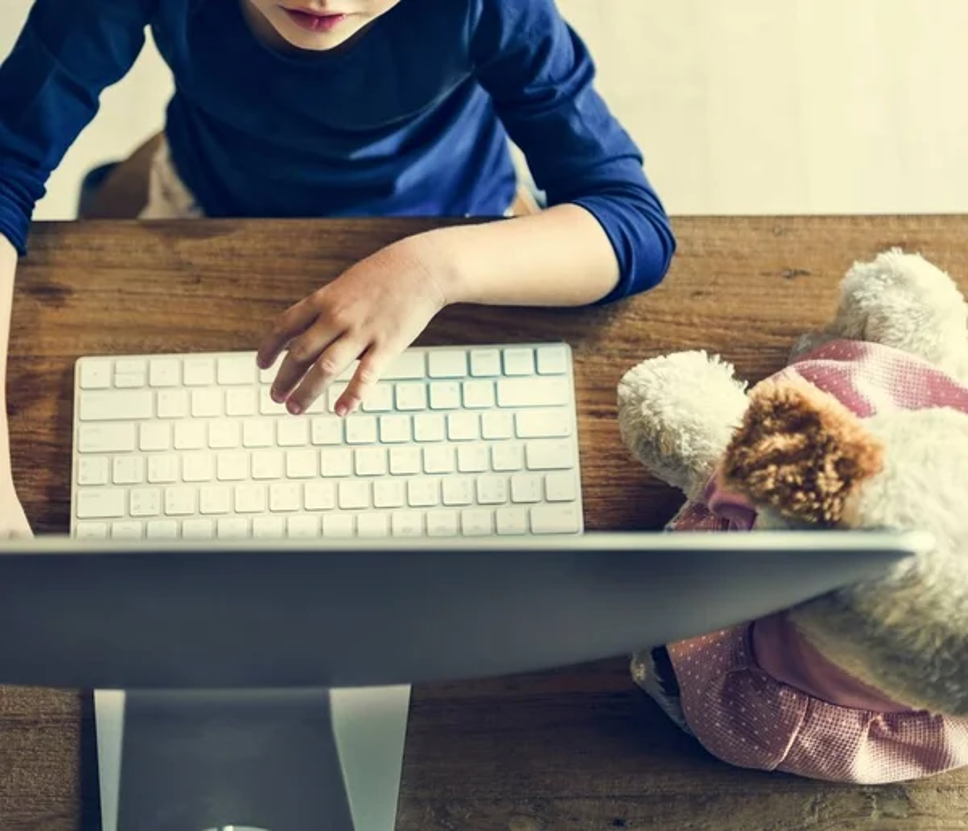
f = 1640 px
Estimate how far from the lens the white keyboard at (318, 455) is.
Maybe 0.908 m.
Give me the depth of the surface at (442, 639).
It's roughly 0.686 m from the lens.
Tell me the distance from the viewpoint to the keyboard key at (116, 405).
I'd say 0.915 m.
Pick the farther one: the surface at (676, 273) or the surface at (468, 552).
The more distant is the surface at (676, 273).
